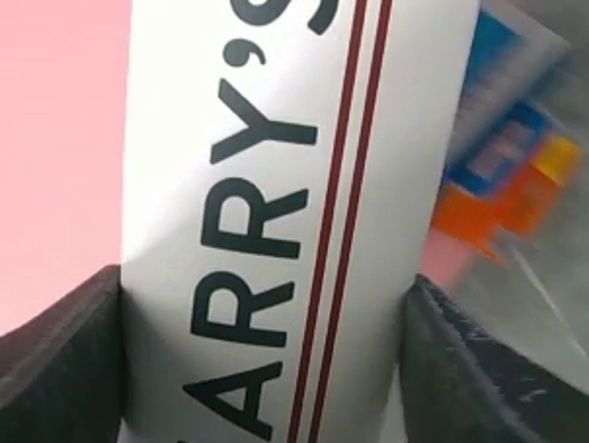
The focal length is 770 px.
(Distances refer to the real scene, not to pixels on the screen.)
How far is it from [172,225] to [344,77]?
3.6cm

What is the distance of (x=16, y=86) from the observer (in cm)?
27.7

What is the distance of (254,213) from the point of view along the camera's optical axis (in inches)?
4.78

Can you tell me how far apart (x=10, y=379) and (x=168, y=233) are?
40 millimetres

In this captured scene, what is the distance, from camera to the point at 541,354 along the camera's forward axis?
53.6cm

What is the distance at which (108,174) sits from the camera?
0.825ft

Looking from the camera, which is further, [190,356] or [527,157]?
[527,157]

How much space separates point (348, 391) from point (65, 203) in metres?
0.150

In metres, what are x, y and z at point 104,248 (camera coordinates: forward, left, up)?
(0.244, 0.060, -0.009)

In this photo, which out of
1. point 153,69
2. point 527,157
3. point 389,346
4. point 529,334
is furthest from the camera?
point 529,334

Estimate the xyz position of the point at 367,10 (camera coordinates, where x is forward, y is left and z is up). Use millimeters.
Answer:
(113, -11, 31)

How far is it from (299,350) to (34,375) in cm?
5.0

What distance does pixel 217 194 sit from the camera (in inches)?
4.74

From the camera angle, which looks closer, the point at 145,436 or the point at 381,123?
the point at 381,123

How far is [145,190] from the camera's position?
123 millimetres

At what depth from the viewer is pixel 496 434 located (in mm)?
76

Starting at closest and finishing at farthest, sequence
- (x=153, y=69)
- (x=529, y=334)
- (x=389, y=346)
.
(x=153, y=69) → (x=389, y=346) → (x=529, y=334)

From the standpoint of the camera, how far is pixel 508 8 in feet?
1.192

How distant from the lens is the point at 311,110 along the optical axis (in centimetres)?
11.6

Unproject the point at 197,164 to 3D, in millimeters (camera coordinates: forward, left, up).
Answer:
(119, 15, 9)

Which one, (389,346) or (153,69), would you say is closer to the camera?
(153,69)

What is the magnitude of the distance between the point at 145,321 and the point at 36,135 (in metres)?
0.157

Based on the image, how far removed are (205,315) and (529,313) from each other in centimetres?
45.9
